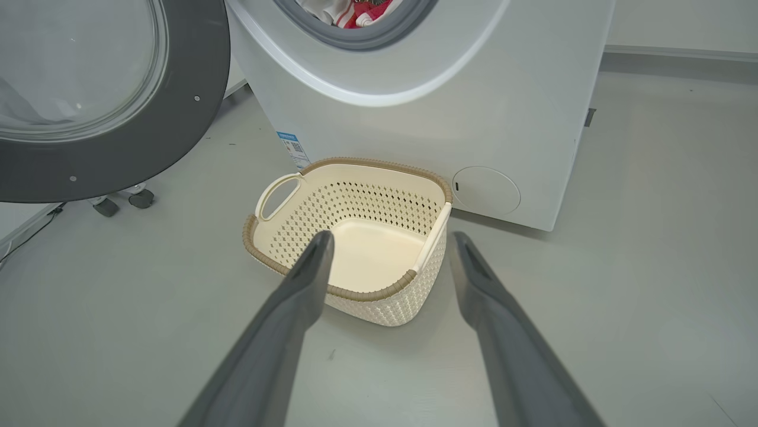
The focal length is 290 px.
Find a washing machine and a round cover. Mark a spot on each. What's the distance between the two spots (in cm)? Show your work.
Washing machine: at (444, 118), depth: about 38.0 cm
Round cover: at (486, 189), depth: about 43.4 cm
Difference across the image: about 11.6 cm
Depth difference = 43.4 - 38.0 = 5.4 cm
Straight-line distance = sqrt(difference across the image^2 + depth difference^2) = sqrt(11.6^2 + 5.4^2) = 12.8 cm
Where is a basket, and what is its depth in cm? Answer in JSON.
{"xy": [367, 202], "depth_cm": 53.2}
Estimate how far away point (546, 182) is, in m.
0.374
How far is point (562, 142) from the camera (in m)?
0.324
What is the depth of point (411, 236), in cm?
50.6
